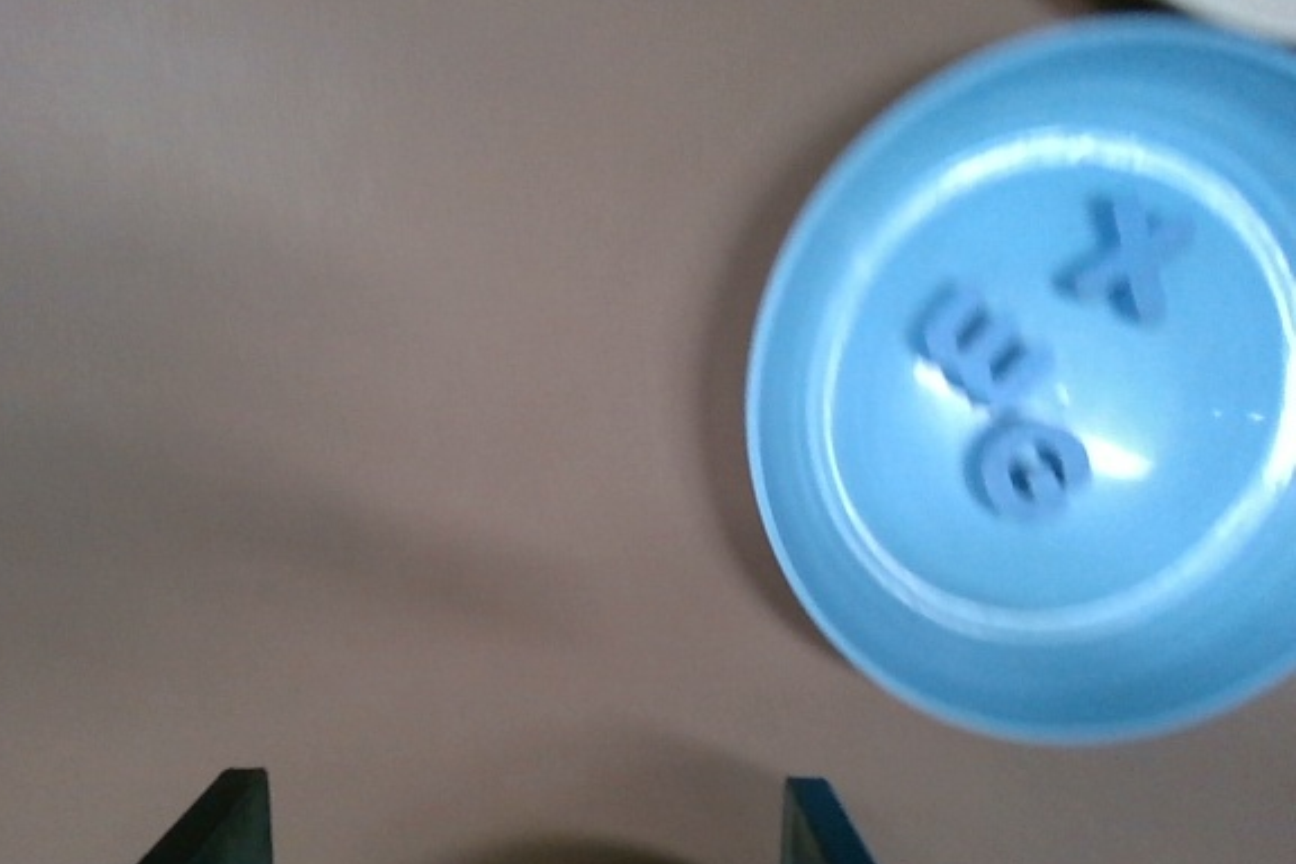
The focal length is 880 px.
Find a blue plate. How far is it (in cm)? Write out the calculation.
Position in the image: (1022, 388)
Edges: (1021, 39), (1021, 739)
Span in the image = 739 - 39 = 700 px
Real span ~ 19.7 cm
Depth = focal length * real span / span in the image = 880 * 19.7 / 700 = 24.8 cm
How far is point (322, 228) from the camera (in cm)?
25.7
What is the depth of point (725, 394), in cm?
26.5
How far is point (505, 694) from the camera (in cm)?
28.2
